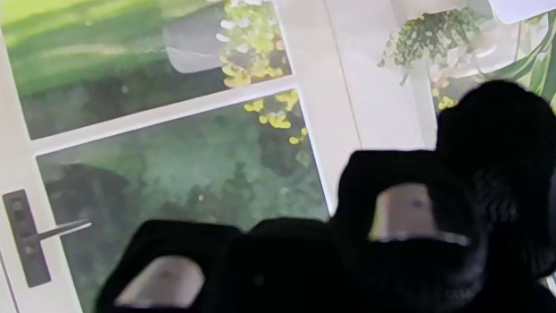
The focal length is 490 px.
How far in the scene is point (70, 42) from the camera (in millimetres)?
400

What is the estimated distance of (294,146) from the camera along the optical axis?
1.436 feet

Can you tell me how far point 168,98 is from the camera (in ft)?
1.356

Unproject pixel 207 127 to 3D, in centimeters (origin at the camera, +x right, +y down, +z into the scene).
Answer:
(-5.7, -2.5, 42.1)

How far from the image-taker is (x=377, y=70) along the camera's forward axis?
45.2 centimetres

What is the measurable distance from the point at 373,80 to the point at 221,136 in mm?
150

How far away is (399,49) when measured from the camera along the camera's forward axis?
17.91 inches

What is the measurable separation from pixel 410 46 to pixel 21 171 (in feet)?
1.141

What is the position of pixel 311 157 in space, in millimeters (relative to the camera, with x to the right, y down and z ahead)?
(32, 1, 443)

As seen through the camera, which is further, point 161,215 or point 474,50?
point 474,50

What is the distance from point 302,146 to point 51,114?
201 millimetres

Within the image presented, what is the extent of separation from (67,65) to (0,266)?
16.0cm

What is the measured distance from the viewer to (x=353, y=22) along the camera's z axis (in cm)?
44.2

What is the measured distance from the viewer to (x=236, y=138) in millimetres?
426

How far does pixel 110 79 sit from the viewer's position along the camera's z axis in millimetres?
405

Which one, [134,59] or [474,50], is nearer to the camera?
[134,59]

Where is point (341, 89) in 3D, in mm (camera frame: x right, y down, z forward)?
(60, -62, 444)

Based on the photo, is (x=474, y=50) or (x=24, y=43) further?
(x=474, y=50)

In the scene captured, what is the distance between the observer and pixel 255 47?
0.425 metres

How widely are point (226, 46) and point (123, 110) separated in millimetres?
98

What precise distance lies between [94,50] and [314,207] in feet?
0.737
